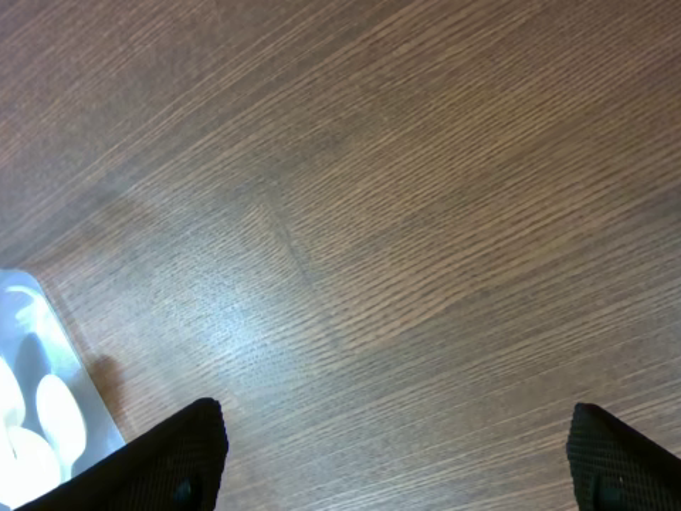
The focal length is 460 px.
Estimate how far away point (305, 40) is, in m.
0.236
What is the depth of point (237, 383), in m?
0.267
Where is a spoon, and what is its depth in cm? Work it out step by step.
Position in the image: (61, 418)
Endpoints: (45, 376), (76, 458)
Apparent size = sqrt((76 - 45)^2 + (458 - 376)^2) = 88 px
Real size ≈ 5.4 cm
Depth = focal length * real size / apparent size = 460 * 5.4 / 88 = 28.2 cm
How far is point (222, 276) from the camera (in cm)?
26.2
